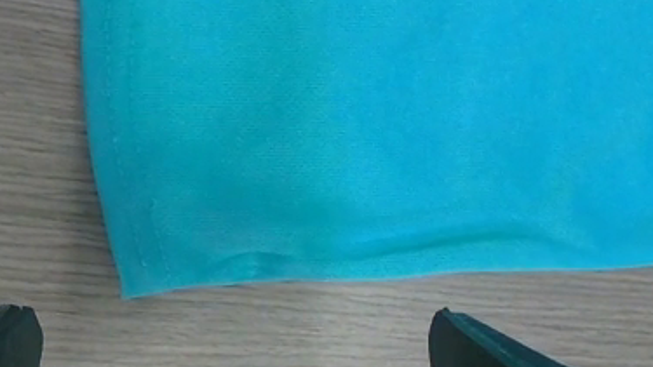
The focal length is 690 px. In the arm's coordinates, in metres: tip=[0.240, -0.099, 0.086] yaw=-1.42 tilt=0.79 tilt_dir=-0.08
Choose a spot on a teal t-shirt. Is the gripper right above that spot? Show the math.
Teal t-shirt: at (392, 49)
Going straight down, the gripper lands at: (187, 277)
Gap right in the picture ≈ 0.068 m
Gap up in the picture ≈ 0.073 m
Picture right, in the arm's axes = (cos(yaw), sin(yaw)) = (cos(-1.42), sin(-1.42)) = (0.150, -0.989)
Picture up, in the arm's axes = (-sin(yaw), cos(yaw)) = (0.989, 0.150)
Move = gap right · picture right + gap up · picture up = 0.068 · (0.150, -0.989) + 0.073 · (0.989, 0.150) = (0.082, -0.056) m
Target = tip + move = (0.240, -0.099) + (0.082, -0.056) = (0.322, -0.155) m
Distance to move = √(0.082² + (-0.056)²) = 0.099 m
Lined up (within 0.02 m)? 0.099 ≥ 0.02, so no
